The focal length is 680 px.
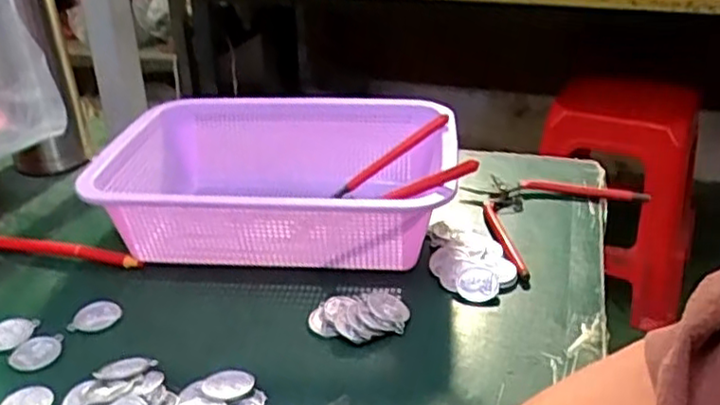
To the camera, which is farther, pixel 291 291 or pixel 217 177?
pixel 217 177

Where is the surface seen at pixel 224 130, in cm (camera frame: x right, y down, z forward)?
(-12.0, -6.4, 60.4)

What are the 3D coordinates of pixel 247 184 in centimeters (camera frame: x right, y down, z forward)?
(-10.1, -1.6, 61.9)

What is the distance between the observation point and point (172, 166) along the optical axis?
591mm

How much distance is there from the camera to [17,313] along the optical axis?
466 mm

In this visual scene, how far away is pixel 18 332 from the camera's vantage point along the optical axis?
447 millimetres

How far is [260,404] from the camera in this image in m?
0.38

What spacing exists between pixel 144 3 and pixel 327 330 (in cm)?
151.1

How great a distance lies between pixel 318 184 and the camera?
2.064 feet

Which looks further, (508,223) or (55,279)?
(508,223)

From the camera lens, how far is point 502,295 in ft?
1.54

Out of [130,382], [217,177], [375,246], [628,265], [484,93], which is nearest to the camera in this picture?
[130,382]

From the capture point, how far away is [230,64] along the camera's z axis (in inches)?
73.70

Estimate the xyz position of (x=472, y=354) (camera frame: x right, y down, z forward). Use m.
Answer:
(0.069, 0.093, 0.418)

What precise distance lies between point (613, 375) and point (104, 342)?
31.1 cm

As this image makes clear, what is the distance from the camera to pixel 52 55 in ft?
2.02

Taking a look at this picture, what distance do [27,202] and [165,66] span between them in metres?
1.24

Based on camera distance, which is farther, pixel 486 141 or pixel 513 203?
pixel 486 141

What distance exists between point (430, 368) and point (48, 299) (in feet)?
0.89

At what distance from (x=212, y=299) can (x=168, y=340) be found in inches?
1.80

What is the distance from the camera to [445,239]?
0.51m

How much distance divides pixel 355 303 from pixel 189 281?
0.13 metres

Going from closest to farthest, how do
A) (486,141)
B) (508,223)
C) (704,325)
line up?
(704,325)
(508,223)
(486,141)
